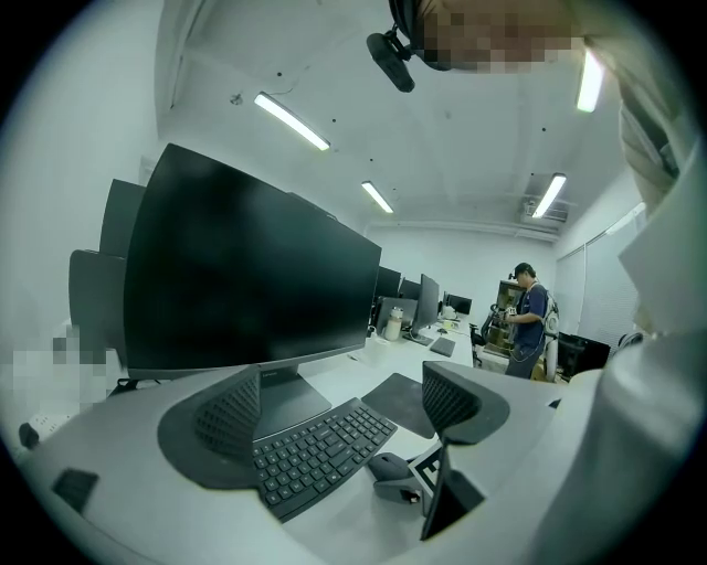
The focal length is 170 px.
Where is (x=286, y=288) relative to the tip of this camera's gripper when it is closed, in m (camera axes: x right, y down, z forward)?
(-0.125, -0.043, 0.172)

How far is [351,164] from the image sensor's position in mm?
2880

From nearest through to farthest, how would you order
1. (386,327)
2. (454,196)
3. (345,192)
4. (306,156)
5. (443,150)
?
(386,327)
(443,150)
(306,156)
(454,196)
(345,192)

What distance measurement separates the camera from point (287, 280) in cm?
28.2

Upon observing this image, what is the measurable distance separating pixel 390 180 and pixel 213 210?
3.80 metres

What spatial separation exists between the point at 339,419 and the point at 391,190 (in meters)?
4.18

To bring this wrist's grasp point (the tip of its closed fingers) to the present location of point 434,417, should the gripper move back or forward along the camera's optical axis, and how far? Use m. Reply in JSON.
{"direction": "back", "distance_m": 0.044}

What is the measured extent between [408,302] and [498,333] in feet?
12.68

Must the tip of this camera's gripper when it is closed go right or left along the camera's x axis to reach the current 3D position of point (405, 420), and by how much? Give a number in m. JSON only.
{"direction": "right", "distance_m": 0.122}

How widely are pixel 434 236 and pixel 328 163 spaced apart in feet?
9.68

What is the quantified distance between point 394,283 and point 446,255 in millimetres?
3050

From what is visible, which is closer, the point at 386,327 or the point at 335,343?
the point at 335,343

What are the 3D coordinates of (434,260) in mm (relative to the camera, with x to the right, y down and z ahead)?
(1982, -532, 3776)

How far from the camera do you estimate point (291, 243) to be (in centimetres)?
27.7

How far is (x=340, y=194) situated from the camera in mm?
3902

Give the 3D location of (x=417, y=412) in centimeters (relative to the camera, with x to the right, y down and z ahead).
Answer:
(17.3, 35.1, 36.6)

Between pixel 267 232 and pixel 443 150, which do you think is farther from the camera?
pixel 443 150

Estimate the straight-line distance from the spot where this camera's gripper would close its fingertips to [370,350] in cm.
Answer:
55.7

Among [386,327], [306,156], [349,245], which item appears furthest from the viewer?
[306,156]

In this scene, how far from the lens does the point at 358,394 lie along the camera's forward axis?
420 millimetres

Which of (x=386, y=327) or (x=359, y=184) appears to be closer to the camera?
(x=386, y=327)

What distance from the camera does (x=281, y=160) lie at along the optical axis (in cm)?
259.1

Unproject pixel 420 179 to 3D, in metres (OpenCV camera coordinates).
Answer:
(1.378, -2.123, 2.942)

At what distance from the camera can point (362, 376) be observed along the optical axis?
0.52 m

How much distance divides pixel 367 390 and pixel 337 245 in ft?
1.39

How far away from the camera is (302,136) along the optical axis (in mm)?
2194

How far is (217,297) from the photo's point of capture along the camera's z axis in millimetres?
195
